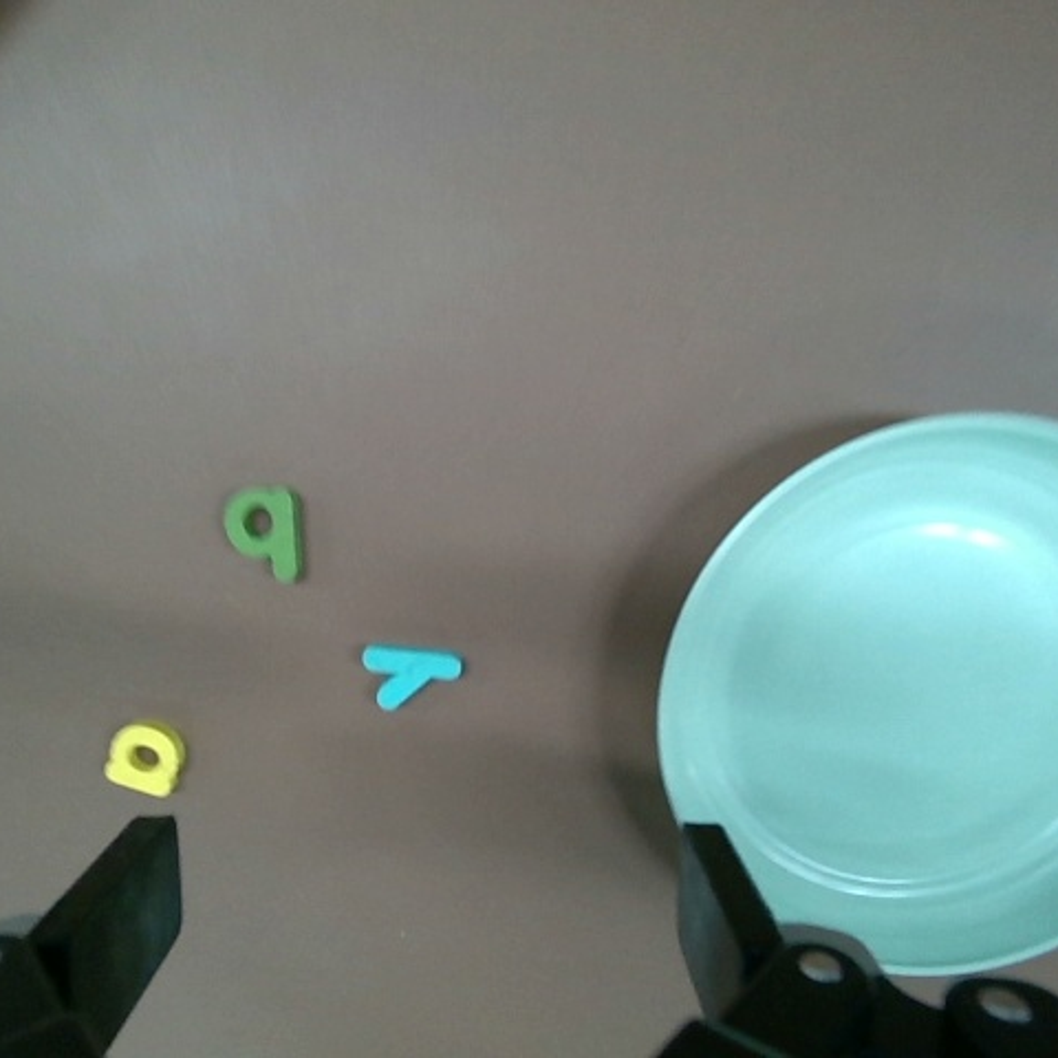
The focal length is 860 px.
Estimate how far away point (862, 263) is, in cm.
29.2
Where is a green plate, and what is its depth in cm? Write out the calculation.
Position in the image: (924, 695)
Edge pixels: (925, 419), (925, 973)
Apparent size = 973 - 419 = 554 px
Physical size ≈ 20.0 cm
Depth = focal length * physical size / apparent size = 860 * 20.0 / 554 = 31.0 cm
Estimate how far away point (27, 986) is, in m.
0.103
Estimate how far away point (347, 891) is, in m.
0.326
